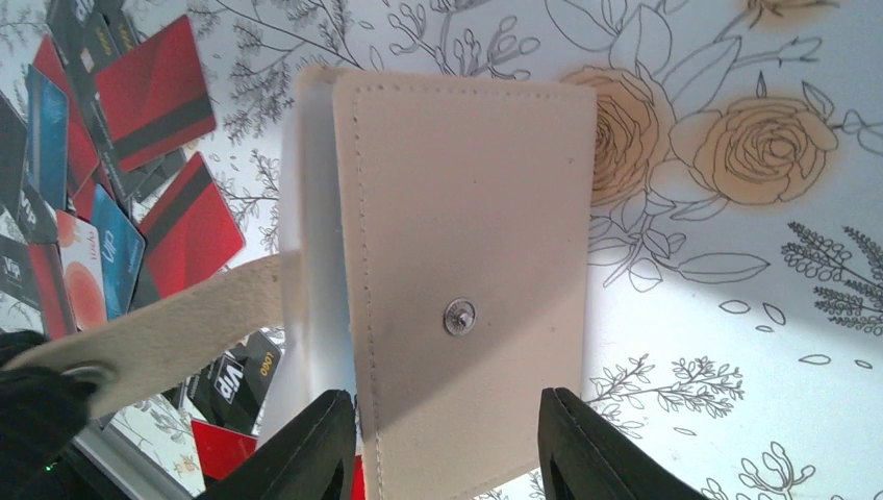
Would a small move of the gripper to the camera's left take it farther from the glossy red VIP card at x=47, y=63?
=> no
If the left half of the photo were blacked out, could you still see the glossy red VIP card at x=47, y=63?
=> no
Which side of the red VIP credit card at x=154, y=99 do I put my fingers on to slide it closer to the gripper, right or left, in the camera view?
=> left
